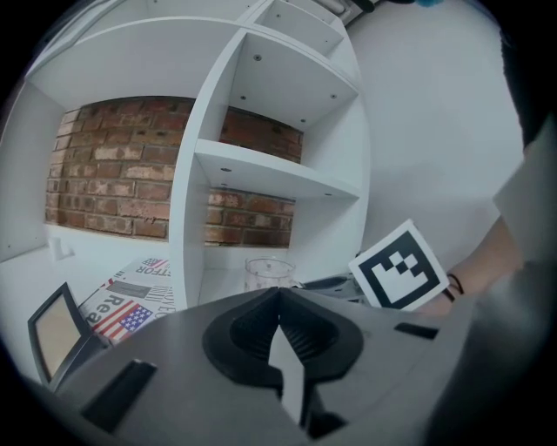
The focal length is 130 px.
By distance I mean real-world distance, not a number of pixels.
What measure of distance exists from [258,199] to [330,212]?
0.26 metres

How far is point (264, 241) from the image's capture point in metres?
0.49

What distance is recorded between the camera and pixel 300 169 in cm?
15.9

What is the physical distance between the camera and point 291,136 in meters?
0.47

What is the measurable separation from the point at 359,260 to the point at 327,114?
0.39m

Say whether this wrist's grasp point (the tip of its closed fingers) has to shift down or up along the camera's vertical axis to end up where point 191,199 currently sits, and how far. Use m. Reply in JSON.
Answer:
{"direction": "up", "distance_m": 0.079}

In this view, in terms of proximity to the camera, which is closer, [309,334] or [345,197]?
[309,334]

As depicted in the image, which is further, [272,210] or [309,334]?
[272,210]

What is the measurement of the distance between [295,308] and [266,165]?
140 mm

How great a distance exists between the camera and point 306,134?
0.38 metres

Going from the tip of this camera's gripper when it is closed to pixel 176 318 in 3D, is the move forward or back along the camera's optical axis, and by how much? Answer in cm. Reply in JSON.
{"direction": "back", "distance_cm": 6.2}

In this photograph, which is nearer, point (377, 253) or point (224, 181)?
point (377, 253)

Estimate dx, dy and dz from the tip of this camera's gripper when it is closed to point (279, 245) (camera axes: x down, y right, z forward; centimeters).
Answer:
(3.6, -0.3, 40.7)

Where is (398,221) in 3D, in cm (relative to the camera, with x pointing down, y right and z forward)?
(-0.4, 46.7, 41.0)

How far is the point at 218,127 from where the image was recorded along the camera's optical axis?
23.7 centimetres

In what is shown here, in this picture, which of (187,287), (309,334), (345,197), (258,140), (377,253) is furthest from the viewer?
(258,140)

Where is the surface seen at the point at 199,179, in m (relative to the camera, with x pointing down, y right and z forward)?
(-0.060, -0.107, 0.159)

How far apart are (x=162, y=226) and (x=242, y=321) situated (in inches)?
17.50

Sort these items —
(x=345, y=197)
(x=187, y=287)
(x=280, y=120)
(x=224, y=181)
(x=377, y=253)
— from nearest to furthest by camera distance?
(x=377, y=253), (x=187, y=287), (x=345, y=197), (x=224, y=181), (x=280, y=120)

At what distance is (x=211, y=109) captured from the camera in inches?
4.87

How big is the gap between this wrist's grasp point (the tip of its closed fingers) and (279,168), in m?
0.12

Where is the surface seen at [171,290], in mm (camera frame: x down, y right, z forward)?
(122, -192, 183)

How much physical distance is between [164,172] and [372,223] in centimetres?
80.4

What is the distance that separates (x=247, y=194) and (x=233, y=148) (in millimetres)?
320

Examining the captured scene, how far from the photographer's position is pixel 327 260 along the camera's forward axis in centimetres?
27.7

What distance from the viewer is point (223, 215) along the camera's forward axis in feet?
1.36

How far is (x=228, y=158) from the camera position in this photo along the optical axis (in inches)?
4.85
